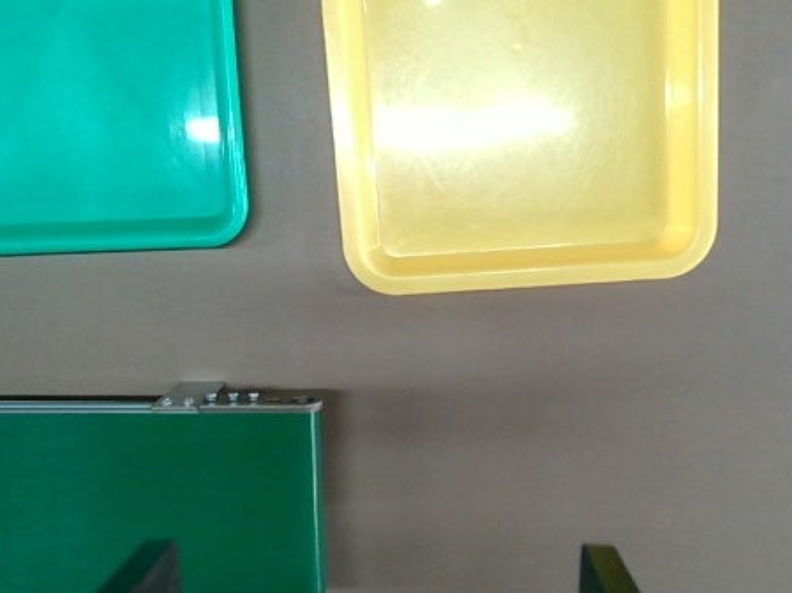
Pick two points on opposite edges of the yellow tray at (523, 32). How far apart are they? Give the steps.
Actual size ≈ 26.6 cm
Edges: (330, 90), (717, 90)
Size in pixels = 717 - 330 = 387 px
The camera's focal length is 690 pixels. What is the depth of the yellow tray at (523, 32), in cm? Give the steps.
Depth = focal length · actual size / size in pixels = 690 · 26.6 / 387 = 47.4 cm
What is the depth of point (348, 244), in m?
0.484
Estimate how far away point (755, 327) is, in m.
0.518
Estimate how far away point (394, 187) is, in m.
0.500
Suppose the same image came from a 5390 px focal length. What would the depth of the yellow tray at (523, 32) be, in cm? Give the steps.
Depth = focal length · actual size / size in pixels = 5390 · 26.6 / 387 = 370.5 cm
